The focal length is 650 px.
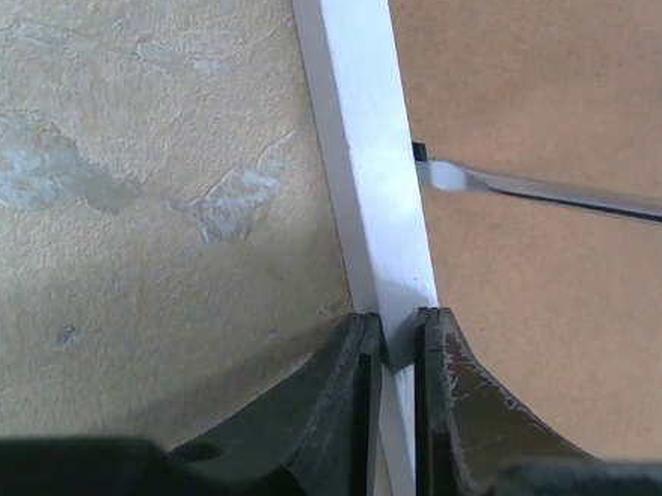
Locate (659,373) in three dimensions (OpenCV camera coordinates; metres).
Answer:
(0.109, 0.042, 0.202)

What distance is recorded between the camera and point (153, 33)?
12.8 cm

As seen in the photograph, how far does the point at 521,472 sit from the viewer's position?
1.30 inches

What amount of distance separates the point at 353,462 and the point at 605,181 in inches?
4.71

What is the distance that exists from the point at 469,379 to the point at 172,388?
0.227 feet

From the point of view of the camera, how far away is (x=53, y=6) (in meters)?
0.12

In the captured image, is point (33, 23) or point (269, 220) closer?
point (33, 23)

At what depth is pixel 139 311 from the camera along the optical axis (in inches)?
5.40

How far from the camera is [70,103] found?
4.92 inches

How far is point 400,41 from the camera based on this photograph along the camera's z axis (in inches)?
5.63

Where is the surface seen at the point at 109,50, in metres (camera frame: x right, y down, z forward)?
(-0.040, -0.037, 0.126)

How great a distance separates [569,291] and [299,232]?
8.2 cm

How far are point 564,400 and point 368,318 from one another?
82mm

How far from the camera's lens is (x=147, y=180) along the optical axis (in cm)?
13.3

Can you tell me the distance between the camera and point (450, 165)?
0.500 ft

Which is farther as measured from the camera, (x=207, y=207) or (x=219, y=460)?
(x=207, y=207)

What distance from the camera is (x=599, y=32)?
164 mm

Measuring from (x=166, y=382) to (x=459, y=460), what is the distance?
3.39 inches

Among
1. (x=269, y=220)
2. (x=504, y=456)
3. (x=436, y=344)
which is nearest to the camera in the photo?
(x=504, y=456)

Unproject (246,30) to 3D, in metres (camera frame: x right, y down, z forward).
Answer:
(-0.017, -0.045, 0.135)

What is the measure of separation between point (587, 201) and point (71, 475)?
0.511 ft

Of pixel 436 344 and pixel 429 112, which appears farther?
pixel 429 112

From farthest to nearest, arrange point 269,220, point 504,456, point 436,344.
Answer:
point 269,220 → point 436,344 → point 504,456
